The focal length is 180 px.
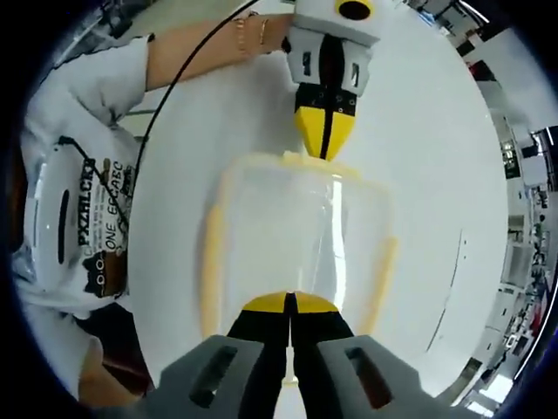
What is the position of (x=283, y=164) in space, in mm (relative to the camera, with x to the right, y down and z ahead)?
(-7, -54, 203)

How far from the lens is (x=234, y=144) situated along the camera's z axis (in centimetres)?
19.5

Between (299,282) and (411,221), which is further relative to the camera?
(411,221)

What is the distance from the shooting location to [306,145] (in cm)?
14.4

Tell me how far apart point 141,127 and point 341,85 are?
25.5 cm

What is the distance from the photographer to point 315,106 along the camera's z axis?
0.424 ft

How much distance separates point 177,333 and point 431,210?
42.3cm

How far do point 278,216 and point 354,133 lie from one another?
0.489 ft

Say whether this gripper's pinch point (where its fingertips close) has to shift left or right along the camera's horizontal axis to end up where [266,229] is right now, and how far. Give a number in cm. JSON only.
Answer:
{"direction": "left", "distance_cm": 3.6}

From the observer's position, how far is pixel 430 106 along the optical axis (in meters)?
0.265

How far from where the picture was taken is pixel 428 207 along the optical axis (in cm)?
24.1

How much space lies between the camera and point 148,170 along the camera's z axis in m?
0.175

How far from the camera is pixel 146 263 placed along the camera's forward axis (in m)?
0.169

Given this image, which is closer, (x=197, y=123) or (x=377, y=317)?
(x=197, y=123)

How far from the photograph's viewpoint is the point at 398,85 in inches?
9.80

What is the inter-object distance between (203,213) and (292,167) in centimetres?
11.2

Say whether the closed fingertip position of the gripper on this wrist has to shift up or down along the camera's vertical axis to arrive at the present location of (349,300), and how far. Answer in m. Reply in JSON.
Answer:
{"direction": "down", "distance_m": 0.058}

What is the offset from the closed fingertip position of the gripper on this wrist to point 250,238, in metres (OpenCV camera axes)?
(-0.053, -0.028, 0.065)

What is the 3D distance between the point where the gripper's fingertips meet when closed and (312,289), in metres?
0.083

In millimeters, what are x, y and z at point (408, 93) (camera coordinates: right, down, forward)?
(237, -237, 252)

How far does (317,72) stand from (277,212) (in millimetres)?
145

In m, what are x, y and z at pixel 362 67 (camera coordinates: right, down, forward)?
(0.067, -0.134, 0.121)

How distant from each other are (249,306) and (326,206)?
0.150 metres

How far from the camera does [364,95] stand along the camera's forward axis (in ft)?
0.753
